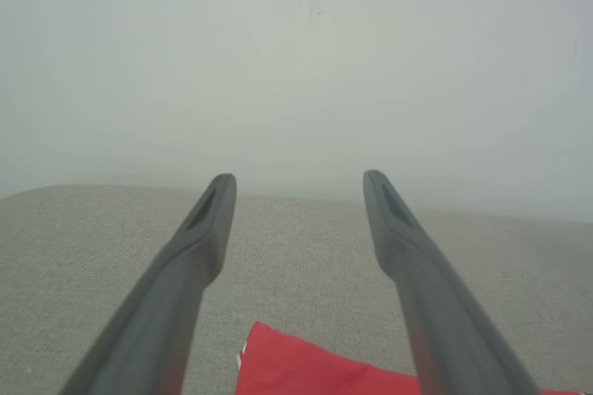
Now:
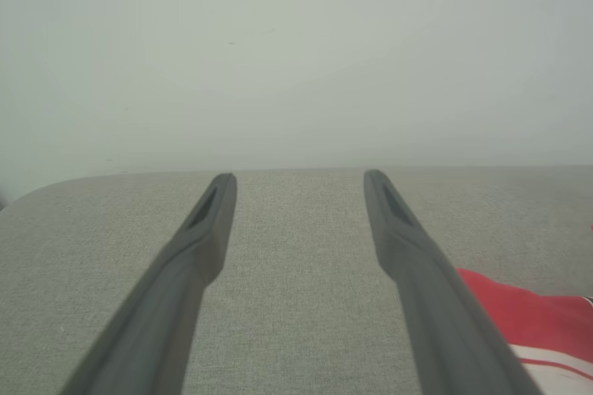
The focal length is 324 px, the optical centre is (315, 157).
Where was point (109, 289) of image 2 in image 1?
[87, 324]
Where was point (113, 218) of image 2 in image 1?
[100, 237]
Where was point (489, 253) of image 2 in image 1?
[500, 317]
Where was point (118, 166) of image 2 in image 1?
[110, 173]
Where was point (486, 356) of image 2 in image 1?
on the gripper
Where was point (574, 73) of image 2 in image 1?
[584, 127]
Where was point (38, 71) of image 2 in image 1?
[40, 67]
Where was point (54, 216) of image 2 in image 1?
[36, 227]
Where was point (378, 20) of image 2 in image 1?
[395, 55]
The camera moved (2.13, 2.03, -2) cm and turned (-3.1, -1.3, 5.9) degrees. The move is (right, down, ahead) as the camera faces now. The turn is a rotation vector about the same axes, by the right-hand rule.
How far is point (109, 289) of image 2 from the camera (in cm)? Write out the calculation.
In image 1: (87, 324)
Lens distortion: too large to triangulate
Depth by eye ≈ 28.8 cm
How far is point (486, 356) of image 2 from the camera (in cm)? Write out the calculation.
In image 1: it moves with the camera, so can't triangulate
Depth by eye ≈ 5.4 cm
